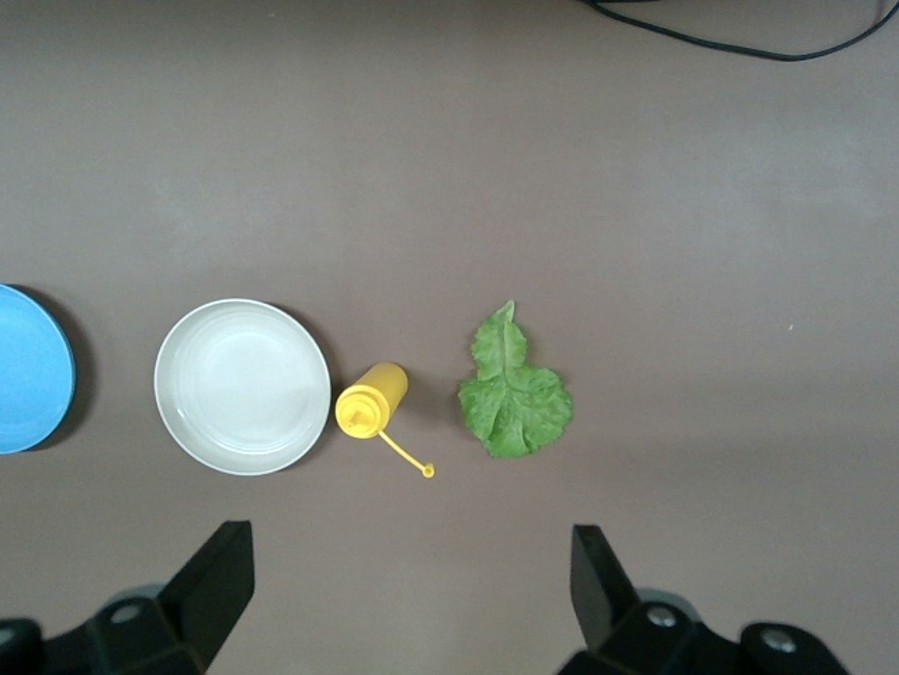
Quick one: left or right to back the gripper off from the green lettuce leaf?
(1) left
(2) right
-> (1)
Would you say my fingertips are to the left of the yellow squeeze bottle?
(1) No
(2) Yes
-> (1)
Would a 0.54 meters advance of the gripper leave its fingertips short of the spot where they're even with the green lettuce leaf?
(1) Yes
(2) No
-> (2)
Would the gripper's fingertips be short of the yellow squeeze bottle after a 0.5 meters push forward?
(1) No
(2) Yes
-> (1)
